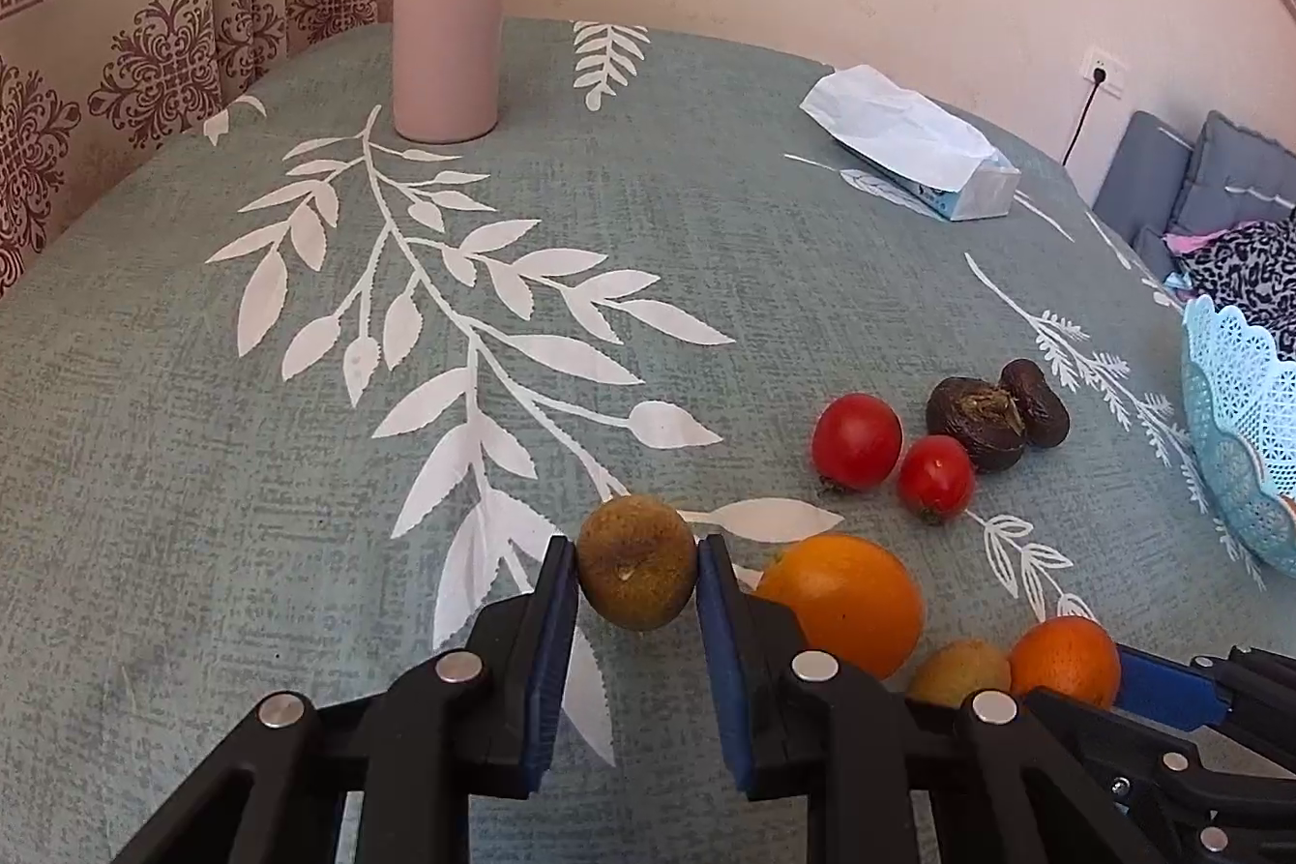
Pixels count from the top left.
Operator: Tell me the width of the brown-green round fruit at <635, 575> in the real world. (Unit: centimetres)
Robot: 2 cm
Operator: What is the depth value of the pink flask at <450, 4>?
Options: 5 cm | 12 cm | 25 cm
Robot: 25 cm
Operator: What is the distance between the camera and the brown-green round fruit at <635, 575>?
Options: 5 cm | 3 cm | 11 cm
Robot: 11 cm
